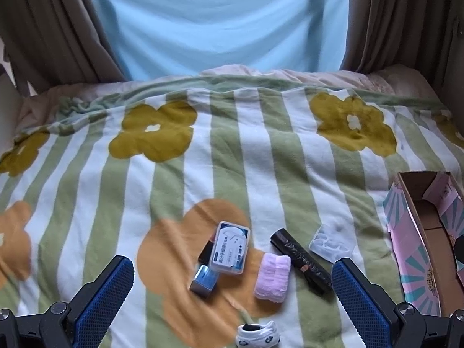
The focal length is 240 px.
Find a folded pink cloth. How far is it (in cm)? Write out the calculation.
Location: (272, 276)
Edge pixels: (257, 275), (288, 280)
Span in the image = √((288 - 257)² + (280 - 275)²) = 31 px
Physical span ≈ 5.1 cm
Depth = focal length × physical span / span in the image = 240 × 5.1 / 31 = 39.5 cm
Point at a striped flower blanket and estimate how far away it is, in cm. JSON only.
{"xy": [165, 172], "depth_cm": 52.4}
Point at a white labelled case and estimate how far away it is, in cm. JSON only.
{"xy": [230, 247], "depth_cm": 39.7}
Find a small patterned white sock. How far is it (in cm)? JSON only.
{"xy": [258, 337], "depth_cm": 29.7}
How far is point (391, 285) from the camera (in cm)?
34.6
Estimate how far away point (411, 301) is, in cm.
30.4
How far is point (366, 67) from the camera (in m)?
0.780
